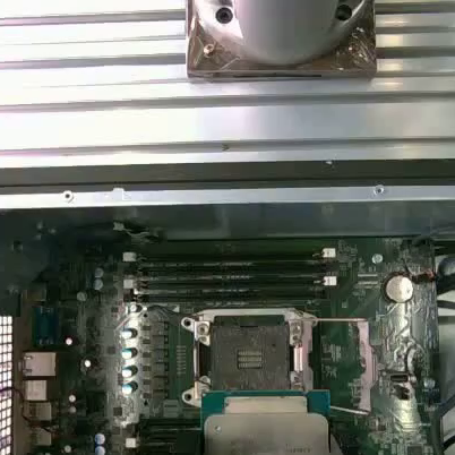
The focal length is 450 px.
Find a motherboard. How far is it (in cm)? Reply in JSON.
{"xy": [151, 323], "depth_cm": 34.2}
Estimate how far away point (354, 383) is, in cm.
33.7
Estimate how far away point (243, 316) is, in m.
0.341
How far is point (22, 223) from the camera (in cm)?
26.0
